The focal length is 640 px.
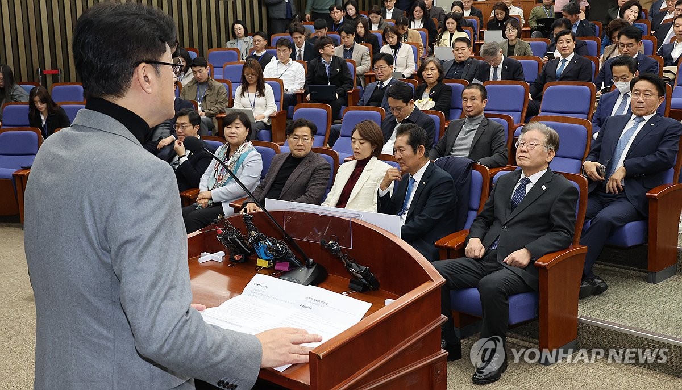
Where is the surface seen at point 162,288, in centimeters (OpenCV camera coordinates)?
(-26, 13, 92)

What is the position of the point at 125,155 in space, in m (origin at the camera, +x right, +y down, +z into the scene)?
(-0.32, -0.06, 0.94)

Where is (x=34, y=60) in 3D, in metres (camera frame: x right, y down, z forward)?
(-3.60, -1.58, 7.48)

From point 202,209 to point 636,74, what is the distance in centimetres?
325

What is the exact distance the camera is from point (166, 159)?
4922 mm

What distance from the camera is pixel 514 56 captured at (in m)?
6.29

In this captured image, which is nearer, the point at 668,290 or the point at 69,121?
the point at 668,290

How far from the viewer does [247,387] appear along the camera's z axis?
107cm

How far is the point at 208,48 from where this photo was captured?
29.5 ft

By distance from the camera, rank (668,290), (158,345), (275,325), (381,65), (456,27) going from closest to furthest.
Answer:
(158,345) < (275,325) < (668,290) < (381,65) < (456,27)

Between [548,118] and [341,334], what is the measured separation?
9.72ft

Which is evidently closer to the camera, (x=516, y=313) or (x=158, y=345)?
(x=158, y=345)

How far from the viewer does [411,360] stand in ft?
4.50

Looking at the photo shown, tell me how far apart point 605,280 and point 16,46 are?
6839mm

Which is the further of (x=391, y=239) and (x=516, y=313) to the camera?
(x=516, y=313)

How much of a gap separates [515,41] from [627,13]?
57.9 inches

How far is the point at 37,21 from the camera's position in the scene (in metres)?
7.45

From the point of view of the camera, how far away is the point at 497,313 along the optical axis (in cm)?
256

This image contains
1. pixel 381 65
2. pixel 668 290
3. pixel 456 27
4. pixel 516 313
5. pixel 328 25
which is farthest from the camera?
pixel 328 25

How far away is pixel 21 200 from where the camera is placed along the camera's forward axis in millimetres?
5027

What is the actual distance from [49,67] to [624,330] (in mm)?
7076

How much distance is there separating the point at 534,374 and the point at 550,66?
3.63 meters

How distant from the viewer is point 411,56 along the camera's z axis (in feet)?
22.6
